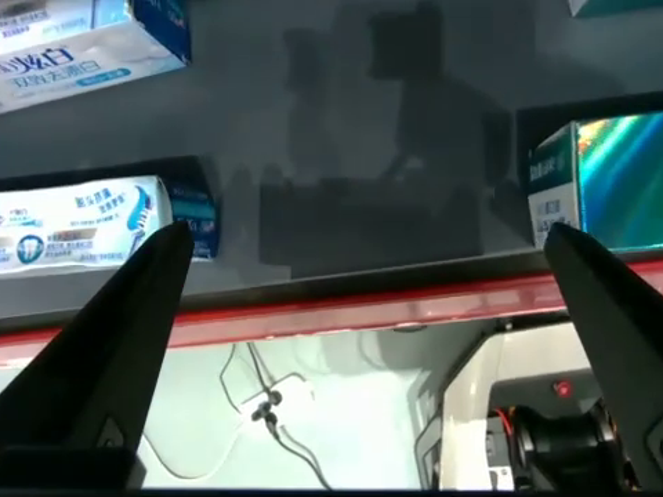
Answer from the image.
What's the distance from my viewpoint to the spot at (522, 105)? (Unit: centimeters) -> 18.3 cm
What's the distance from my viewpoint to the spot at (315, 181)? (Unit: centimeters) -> 19.8 cm
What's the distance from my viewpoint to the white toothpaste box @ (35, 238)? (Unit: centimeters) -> 18.2 cm
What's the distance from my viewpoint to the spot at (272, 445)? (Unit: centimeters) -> 113.5 cm
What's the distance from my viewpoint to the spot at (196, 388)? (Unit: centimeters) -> 112.1 cm
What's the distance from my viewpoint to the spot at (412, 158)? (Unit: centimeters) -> 19.0 cm
